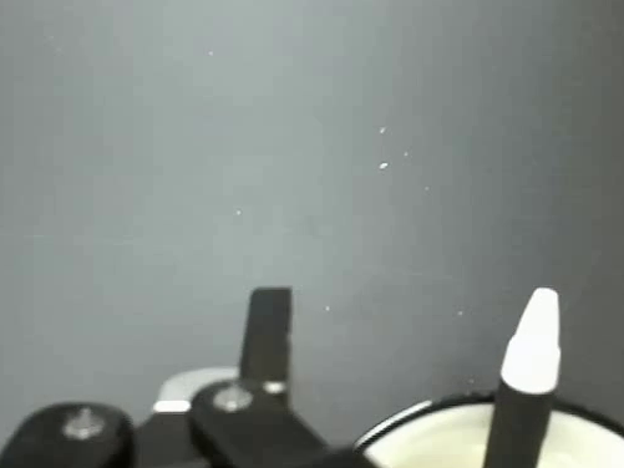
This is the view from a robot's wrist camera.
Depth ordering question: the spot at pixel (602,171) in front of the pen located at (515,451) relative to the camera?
No.
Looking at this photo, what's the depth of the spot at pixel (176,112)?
0.306 meters.
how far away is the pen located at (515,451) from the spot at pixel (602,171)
0.149 meters.
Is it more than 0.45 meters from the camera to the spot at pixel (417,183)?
No.
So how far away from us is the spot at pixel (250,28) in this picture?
0.317 meters.
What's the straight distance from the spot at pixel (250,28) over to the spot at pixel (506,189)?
0.104 meters.
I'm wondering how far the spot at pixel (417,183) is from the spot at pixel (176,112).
0.084 meters.
